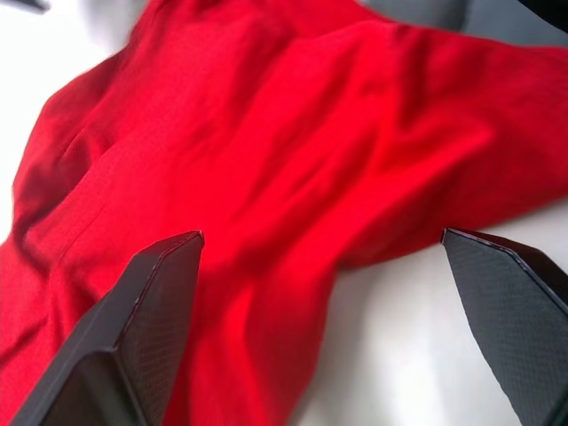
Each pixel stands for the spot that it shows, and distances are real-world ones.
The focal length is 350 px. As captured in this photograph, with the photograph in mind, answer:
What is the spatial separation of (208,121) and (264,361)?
9.2cm

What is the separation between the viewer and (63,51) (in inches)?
10.68

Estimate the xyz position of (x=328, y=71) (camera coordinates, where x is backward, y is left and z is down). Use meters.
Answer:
(-0.114, -0.015, -0.046)

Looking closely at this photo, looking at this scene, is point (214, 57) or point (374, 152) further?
point (214, 57)

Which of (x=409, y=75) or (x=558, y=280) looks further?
(x=409, y=75)

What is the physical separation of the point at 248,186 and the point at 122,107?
10.0cm

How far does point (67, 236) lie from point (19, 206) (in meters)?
0.057

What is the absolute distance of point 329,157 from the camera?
107 mm

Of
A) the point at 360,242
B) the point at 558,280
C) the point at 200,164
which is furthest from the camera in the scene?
the point at 200,164

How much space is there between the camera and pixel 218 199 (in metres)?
0.121

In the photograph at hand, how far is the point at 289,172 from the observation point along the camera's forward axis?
11.4 centimetres

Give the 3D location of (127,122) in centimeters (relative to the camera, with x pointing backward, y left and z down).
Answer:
(-16.6, 7.5, -4.2)

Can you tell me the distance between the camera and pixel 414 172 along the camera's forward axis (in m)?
0.093

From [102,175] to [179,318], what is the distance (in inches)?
4.07

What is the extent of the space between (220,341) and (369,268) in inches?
1.90

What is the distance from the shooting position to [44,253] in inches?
5.83

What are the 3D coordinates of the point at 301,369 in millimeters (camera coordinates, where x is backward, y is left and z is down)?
(-93, -5, 42)

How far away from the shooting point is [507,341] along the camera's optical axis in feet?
0.242

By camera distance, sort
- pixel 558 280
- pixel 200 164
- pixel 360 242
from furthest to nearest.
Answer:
pixel 200 164
pixel 360 242
pixel 558 280

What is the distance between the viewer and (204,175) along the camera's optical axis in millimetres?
128

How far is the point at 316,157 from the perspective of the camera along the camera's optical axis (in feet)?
0.364

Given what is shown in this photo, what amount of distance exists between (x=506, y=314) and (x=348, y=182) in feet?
0.168

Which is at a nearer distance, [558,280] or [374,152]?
[558,280]
